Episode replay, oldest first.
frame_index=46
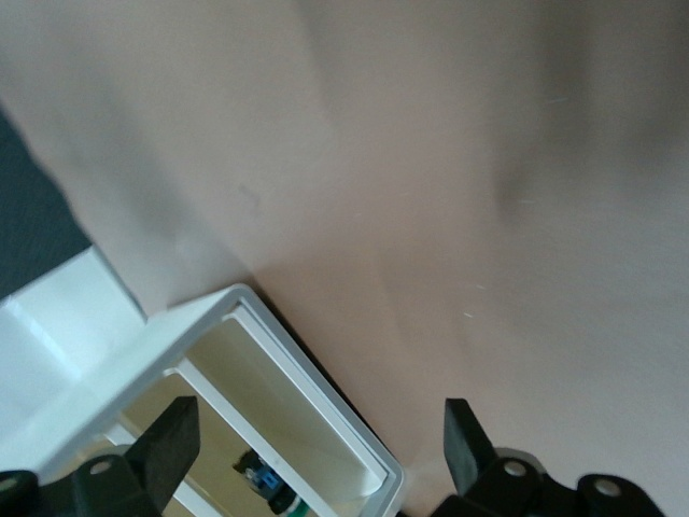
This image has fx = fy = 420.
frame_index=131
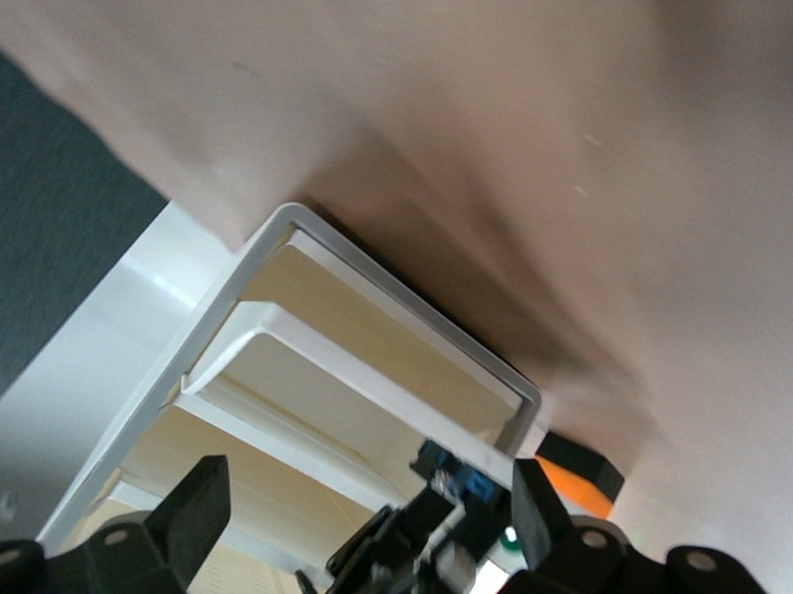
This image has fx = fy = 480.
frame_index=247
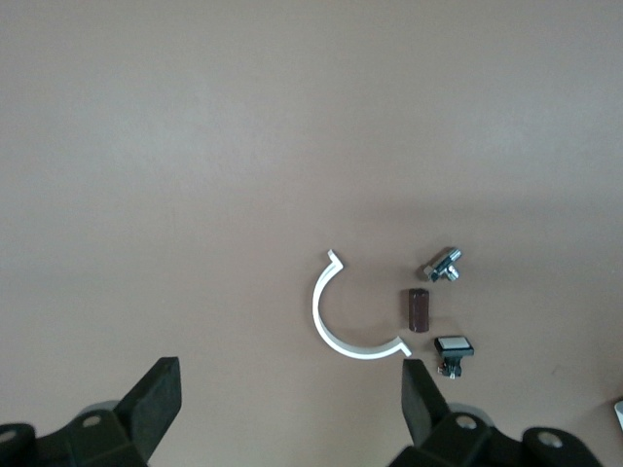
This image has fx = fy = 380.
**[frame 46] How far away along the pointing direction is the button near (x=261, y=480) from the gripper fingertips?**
21 cm

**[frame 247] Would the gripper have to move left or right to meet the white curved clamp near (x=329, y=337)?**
right

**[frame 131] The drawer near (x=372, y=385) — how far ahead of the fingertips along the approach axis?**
11 cm

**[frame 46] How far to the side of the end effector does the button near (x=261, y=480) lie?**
left by 7 cm

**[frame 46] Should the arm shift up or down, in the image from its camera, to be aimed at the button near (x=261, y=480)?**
down

